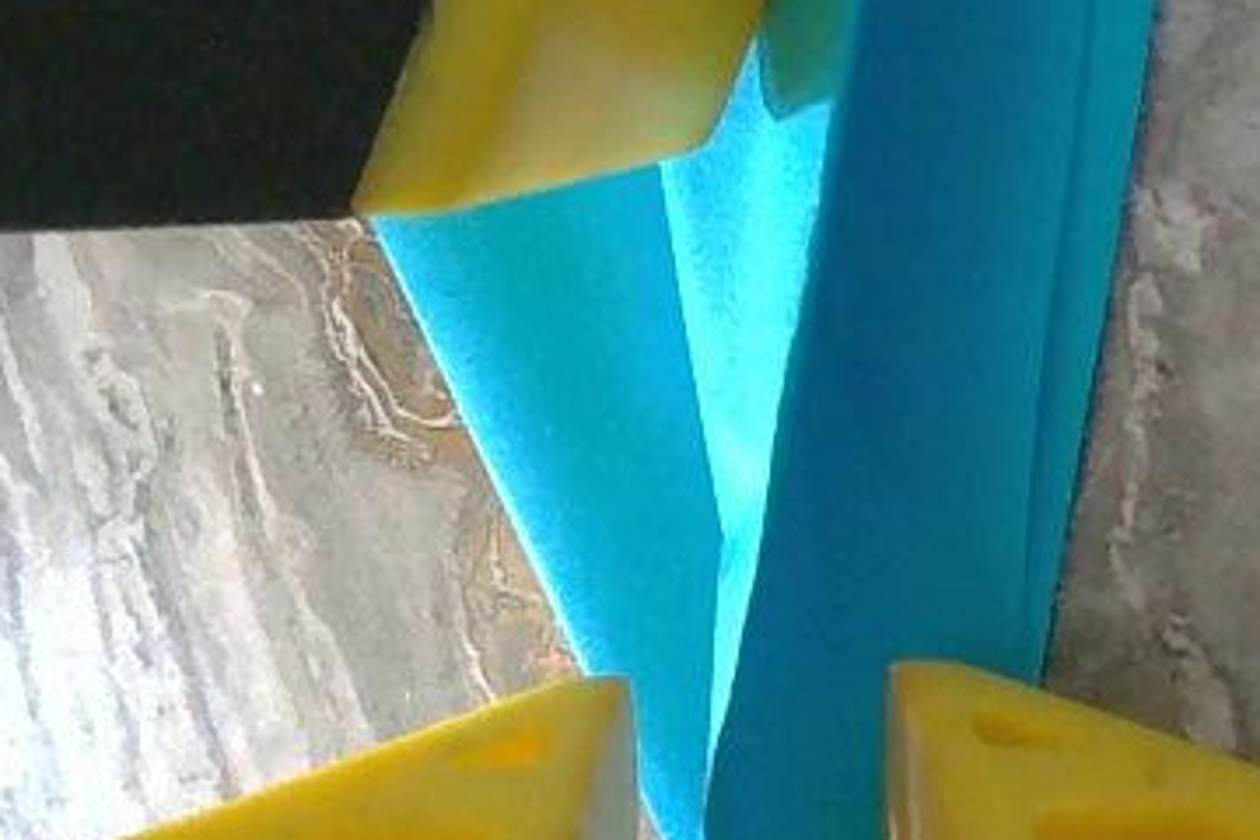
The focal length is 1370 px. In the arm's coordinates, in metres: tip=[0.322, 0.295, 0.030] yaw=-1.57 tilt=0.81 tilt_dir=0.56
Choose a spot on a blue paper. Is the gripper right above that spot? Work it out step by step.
Blue paper: pixel (768, 376)
Going straight down, the gripper lands at: (823, 718)
Gap right in the image ≈ -0.004 m
Gap up in the image ≈ 0.025 m
Image right, in the arm's axes = (cos(yaw), sin(yaw)) = (cos(-1.57), sin(-1.57)) = (0.001, -1.000)
Image up, in the arm's axes = (-sin(yaw), cos(yaw)) = (1.000, 0.001)
Move = gap right × image right + gap up × image up = -0.004 × (0.001, -1.000) + 0.025 × (1.000, 0.001) = (0.025, 0.004) m
Goal = tip + move = (0.322, 0.295) + (0.025, 0.004) = (0.347, 0.299) m
Distance to move = √(0.025² + 0.004²) = 0.025 m
Lined up (within 0.02 m)? 0.025 ≥ 0.02, so no
